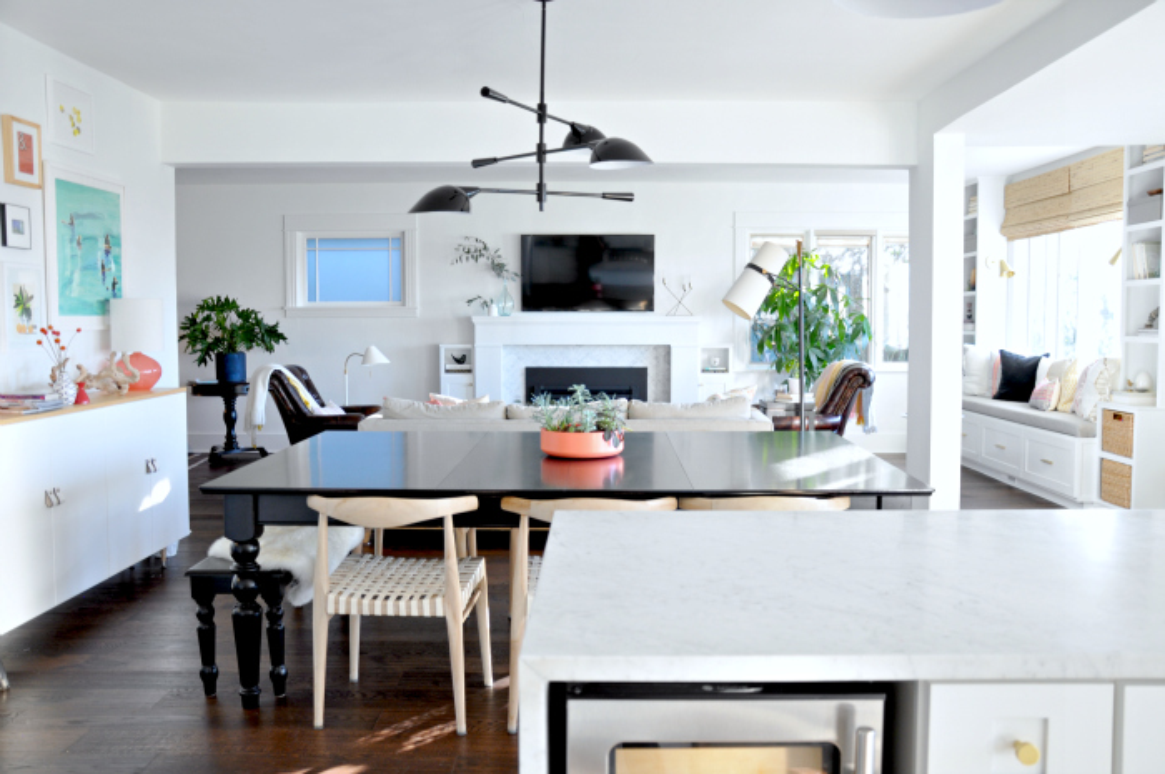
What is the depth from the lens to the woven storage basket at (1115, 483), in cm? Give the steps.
Opposite edges: (1116, 461), (1115, 505)
Real span across the view ~ 26.0 cm
Apparent span = sqrt((1116 - 1115)**2 + (505 - 461)**2) = 44 px
Focal length ~ 860 px
Distance = focal length * real span / apparent span = 860 * 26.0 / 44 = 508.2 cm
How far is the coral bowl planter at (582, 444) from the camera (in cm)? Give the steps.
Opposite edges: (540, 443), (624, 446)
Real span across the view ~ 27.9 cm
Apparent span = sqrt((624 - 540)**2 + (446 - 443)**2) = 84 px
Distance = focal length * real span / apparent span = 860 * 27.9 / 84 = 285.6 cm
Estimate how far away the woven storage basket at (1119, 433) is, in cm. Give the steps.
Opposite edges: (1117, 409), (1117, 455)
Real span across the view ~ 26.7 cm
Apparent span = 455 - 409 = 46 px
Distance = focal length * real span / apparent span = 860 * 26.7 / 46 = 499.2 cm
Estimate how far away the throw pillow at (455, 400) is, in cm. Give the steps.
Opposite edges: (428, 399), (489, 400)
Real span across the view ~ 37.3 cm
Apparent span = sqrt((489 - 428)**2 + (400 - 399)**2) = 61 px
Distance = focal length * real span / apparent span = 860 * 37.3 / 61 = 525.9 cm
